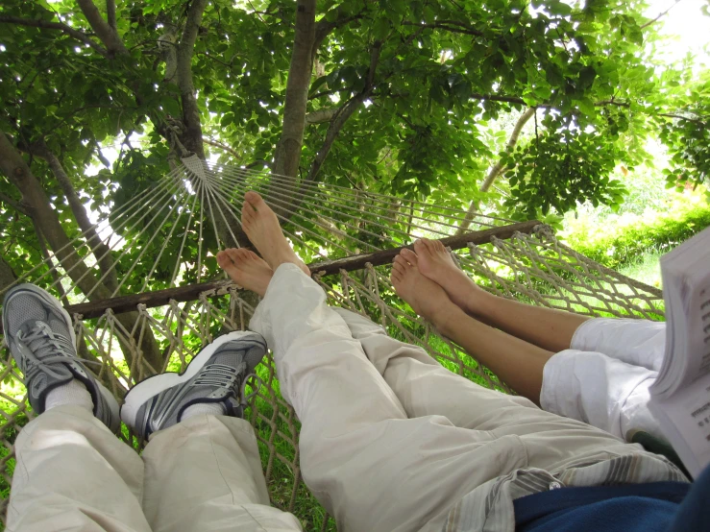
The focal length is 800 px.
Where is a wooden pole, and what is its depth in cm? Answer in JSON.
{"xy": [316, 266], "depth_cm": 199.3}
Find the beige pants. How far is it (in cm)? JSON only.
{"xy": [134, 483], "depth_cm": 113.2}
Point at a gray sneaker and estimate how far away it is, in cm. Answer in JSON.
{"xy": [196, 383], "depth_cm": 136.2}
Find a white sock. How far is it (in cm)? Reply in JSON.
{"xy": [69, 396], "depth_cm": 128.2}
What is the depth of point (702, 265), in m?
0.744
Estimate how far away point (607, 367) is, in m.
1.220
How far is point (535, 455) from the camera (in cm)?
101.0
